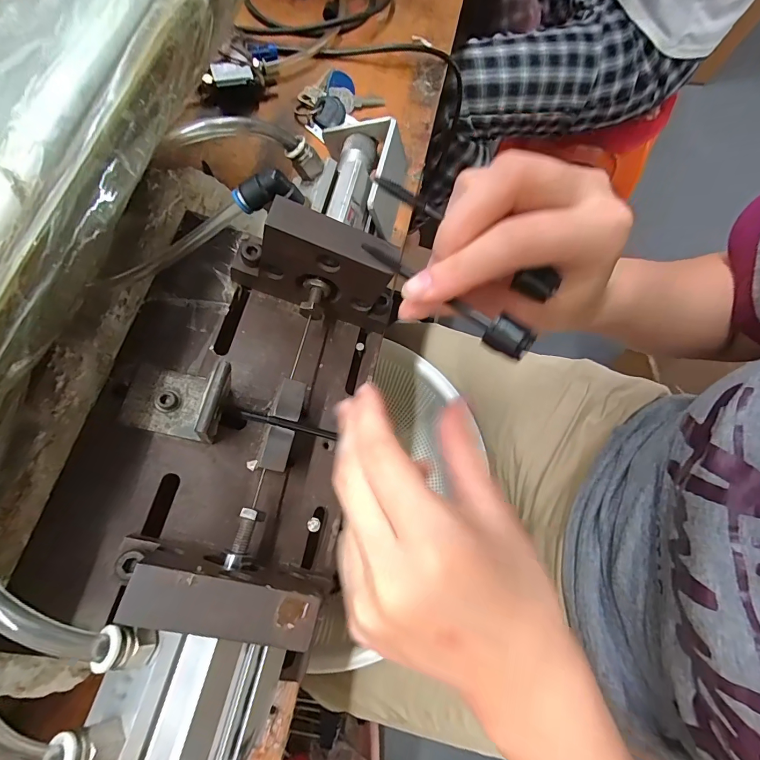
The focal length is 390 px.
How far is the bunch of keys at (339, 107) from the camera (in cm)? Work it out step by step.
Edges: (315, 138), (381, 98)
Real span ~ 7.4 cm
Span in pixels = sqrt((381 - 315)**2 + (138 - 98)**2) = 77 px
Distance = focal length * real span / span in pixels = 390 * 7.4 / 77 = 37.5 cm
